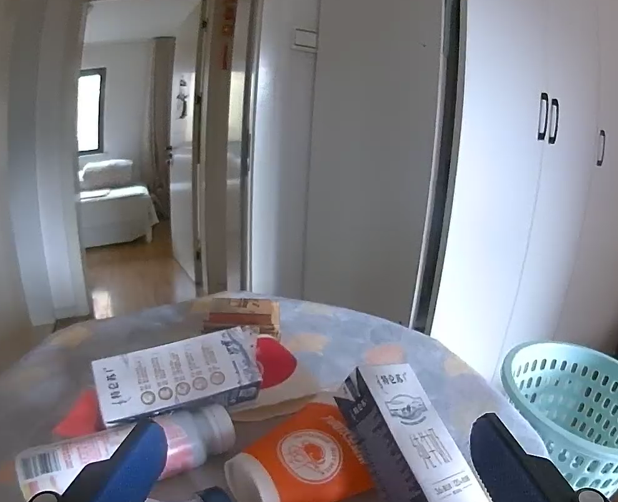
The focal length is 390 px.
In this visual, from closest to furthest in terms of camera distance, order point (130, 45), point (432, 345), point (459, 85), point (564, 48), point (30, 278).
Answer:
point (432, 345) < point (459, 85) < point (564, 48) < point (30, 278) < point (130, 45)

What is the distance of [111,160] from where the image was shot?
14.051 ft

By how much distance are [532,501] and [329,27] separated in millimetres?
1219

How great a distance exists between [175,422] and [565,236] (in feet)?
3.85

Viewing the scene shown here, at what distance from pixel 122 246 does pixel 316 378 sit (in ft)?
11.92

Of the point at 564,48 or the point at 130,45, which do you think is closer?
the point at 564,48

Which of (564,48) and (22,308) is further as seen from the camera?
(22,308)

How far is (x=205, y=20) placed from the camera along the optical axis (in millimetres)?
2107

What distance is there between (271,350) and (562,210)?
1000mm

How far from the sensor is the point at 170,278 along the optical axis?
2.80 m

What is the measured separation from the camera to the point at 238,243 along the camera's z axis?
1.27m

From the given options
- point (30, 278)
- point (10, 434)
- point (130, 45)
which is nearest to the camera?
point (10, 434)

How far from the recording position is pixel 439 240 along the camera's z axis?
75.0 cm

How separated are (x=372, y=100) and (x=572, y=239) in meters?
0.77

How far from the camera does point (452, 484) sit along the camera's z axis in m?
0.20

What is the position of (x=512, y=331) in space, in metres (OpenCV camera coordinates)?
(0.591, 0.214, 0.984)

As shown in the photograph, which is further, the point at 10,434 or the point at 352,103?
the point at 352,103

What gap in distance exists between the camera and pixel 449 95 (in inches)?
26.65

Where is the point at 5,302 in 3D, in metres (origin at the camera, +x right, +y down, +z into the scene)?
(-0.878, 0.105, 0.852)

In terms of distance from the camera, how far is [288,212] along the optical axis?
1227 mm

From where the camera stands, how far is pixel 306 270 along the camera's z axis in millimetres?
1292

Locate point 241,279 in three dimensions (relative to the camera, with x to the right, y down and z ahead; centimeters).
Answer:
(-22.5, 9.2, 127.4)

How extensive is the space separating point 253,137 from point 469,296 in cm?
74.7
